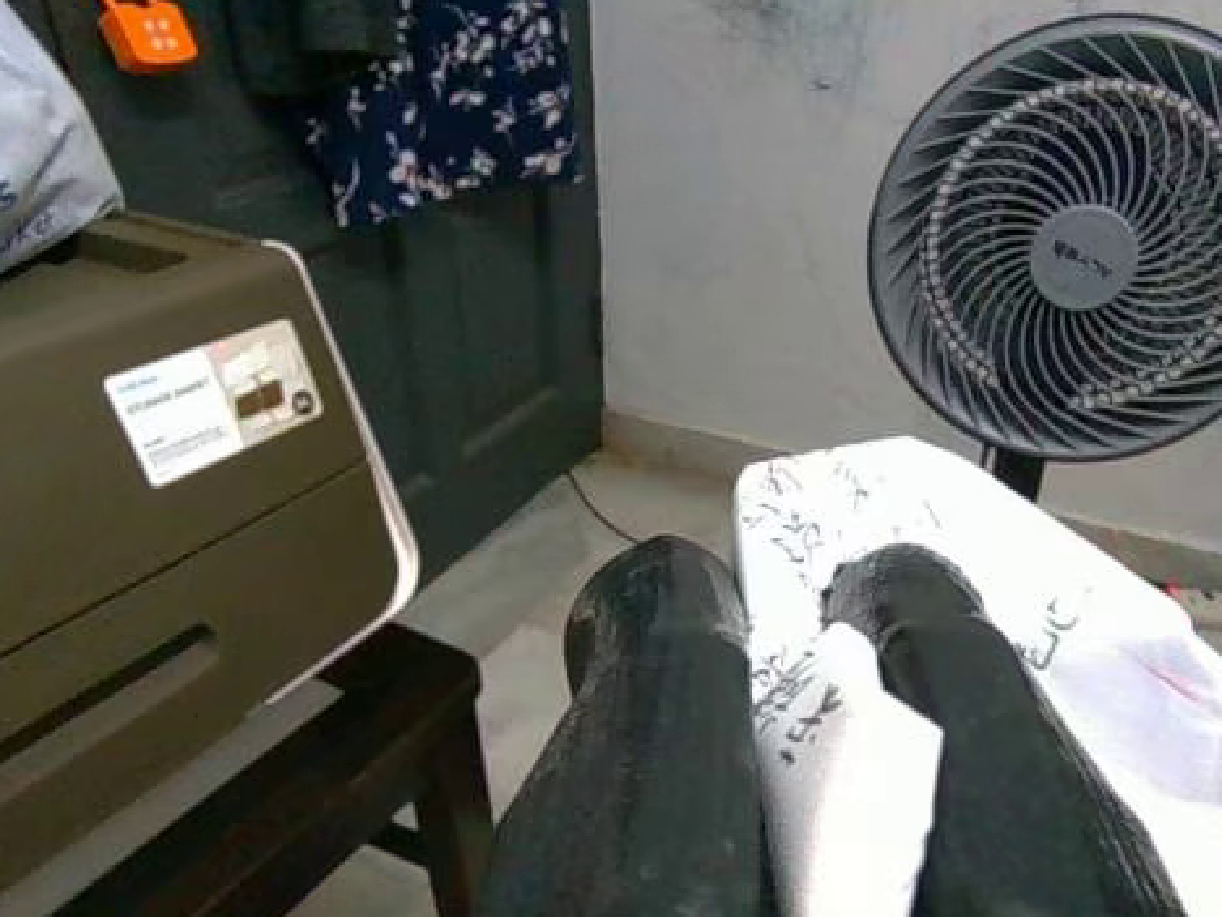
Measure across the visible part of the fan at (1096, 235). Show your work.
Physical size ≈ 27.1 cm
Opposite edges: (1001, 45), (1194, 431)
Apparent size = √((1194 - 1001)² + (431 - 45)²) = 432 px
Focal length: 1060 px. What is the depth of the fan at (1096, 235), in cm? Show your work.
Depth = focal length · physical size / apparent size = 1060 · 27.1 / 432 = 66.5 cm
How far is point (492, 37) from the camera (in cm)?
128.1
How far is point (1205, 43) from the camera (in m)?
0.606
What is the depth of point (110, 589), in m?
0.462
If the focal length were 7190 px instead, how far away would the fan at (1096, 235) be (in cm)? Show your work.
Depth = focal length · physical size / apparent size = 7190 · 27.1 / 432 = 451.0 cm
